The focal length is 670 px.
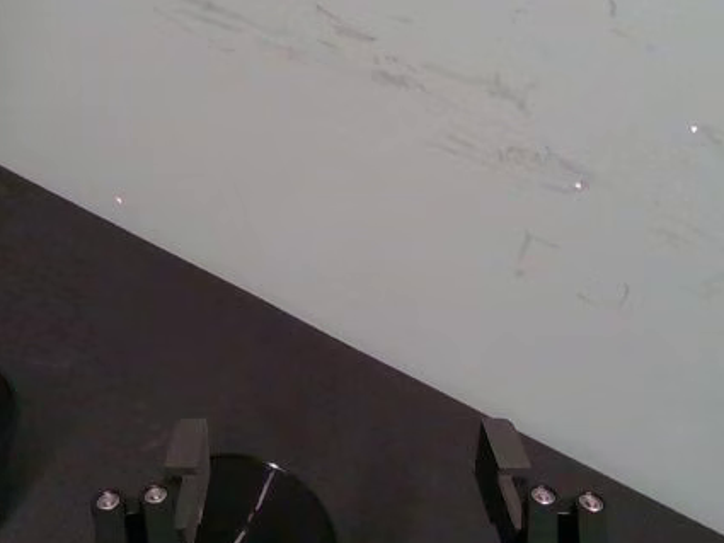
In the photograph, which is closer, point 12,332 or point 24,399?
point 24,399

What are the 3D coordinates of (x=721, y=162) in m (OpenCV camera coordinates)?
(0.187, -0.057, 0.357)

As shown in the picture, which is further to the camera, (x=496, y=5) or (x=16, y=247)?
(x=16, y=247)

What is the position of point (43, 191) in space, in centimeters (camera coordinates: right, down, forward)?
(-21.9, -5.5, 44.5)

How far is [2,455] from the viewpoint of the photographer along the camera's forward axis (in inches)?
8.28

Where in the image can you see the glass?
[258,516]

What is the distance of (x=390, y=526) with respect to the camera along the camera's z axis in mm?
323

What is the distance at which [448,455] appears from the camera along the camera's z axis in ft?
1.254

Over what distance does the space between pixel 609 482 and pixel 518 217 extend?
17.1 cm

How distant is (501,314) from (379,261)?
81 mm

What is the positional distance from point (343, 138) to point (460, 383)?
17.4 centimetres

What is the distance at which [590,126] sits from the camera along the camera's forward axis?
1.199 ft

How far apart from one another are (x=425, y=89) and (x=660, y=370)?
0.705ft

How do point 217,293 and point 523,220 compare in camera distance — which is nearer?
point 523,220

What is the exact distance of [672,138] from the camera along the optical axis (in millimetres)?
358

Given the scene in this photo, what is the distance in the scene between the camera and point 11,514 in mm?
251

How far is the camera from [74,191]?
45.9 cm

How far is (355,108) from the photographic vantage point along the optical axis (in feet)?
1.284
